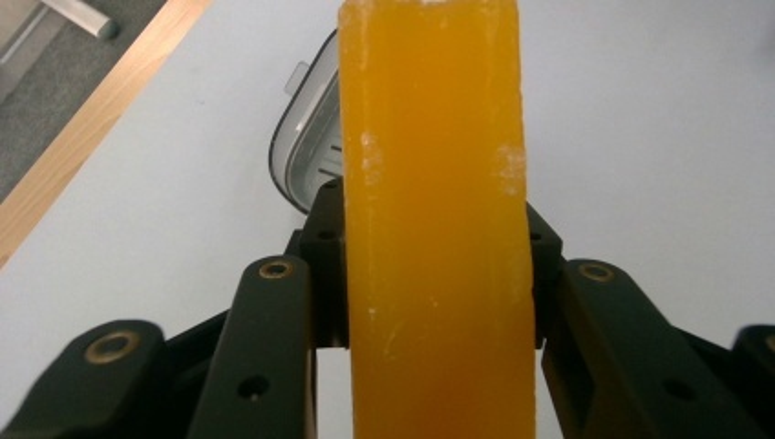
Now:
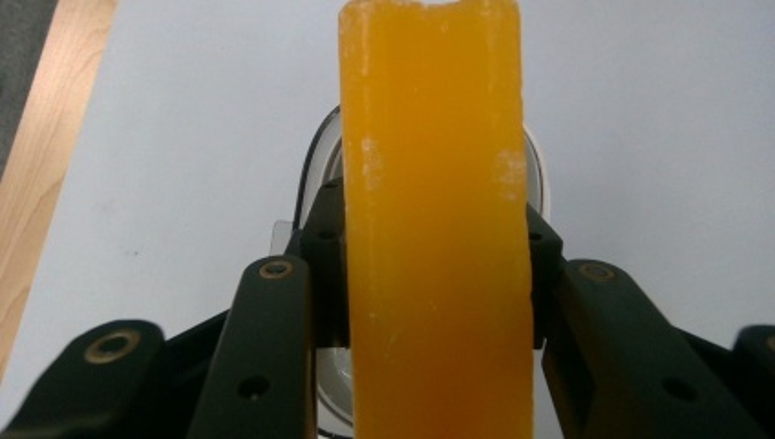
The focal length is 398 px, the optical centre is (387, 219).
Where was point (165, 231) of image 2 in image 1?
[227, 93]
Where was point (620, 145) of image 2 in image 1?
[543, 112]
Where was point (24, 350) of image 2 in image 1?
[109, 145]
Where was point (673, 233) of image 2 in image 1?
[561, 176]
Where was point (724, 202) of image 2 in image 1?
[602, 165]
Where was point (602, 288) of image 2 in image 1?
on the gripper
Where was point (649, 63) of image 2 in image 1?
[579, 66]
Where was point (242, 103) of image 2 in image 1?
[306, 28]
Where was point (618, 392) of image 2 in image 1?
on the gripper
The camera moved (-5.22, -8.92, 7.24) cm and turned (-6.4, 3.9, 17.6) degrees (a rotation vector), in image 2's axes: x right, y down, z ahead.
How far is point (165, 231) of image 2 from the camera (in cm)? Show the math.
Same point in image 1: (227, 93)
Lens distortion: small
Corrected for the turn = (227, 93) rotated by (6.4, -3.9, -17.6) degrees = (148, 101)
Shift in y = 101 - 231 = -130 px
Pixels from centre = 101 - 219 = -118 px
Depth = (focal length × move down - pixels from centre × move ahead) / shift = (398 × (-8.92) - (-118) × 7.24) / (-130) = (-3550.16 - (-854.32)) / (-130) = -2695.84 / (-130) = 20.7 cm
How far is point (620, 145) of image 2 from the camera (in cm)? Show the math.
Same point in image 1: (543, 112)
Lens distortion: small
Corrected for the turn = (543, 112) rotated by (6.4, -3.9, -17.6) degrees = (472, 26)
Shift in x = 472 - 620 = -148 px
Pixels from centre = 472 - 387 = 85 px
Depth = (focal length × move right - pixels from centre × move ahead) / shift = (398 × (-5.22) - 85 × 7.24) / (-148) = (-2077.56 - 615.4) / (-148) = -2692.96 / (-148) = 18.2 cm
